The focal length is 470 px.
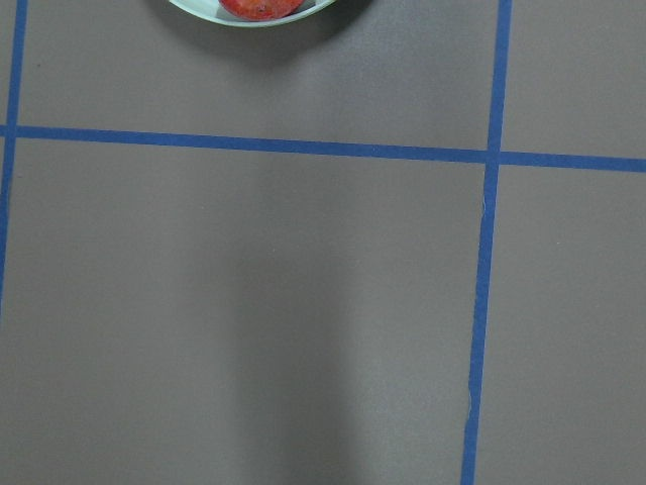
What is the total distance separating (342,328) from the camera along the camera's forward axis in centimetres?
37.8

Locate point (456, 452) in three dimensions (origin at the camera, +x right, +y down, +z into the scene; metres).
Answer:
(0.106, 0.168, 0.370)

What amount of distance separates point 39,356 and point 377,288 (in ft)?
0.969

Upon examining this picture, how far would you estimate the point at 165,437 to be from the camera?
39.1 cm

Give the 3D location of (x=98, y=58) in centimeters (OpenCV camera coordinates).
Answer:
(-19.1, -15.5, 39.5)

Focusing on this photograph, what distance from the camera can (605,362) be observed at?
14.15 inches

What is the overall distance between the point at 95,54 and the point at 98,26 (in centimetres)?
2.3

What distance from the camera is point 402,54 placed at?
37.2 cm

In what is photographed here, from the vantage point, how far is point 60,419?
15.73 inches

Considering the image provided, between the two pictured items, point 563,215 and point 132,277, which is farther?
point 132,277

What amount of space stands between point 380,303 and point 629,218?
0.663 feet

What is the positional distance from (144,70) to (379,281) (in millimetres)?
263

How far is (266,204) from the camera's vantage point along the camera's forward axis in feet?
1.256

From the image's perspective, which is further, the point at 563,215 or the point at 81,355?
the point at 81,355

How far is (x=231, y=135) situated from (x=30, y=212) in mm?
188

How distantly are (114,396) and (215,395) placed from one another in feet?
0.289

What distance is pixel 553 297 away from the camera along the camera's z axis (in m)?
0.363

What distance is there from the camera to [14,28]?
1.318 feet

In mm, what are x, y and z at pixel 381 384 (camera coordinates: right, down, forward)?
(47, 116, 375)

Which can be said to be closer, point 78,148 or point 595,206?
point 595,206

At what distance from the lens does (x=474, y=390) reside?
1.208 ft
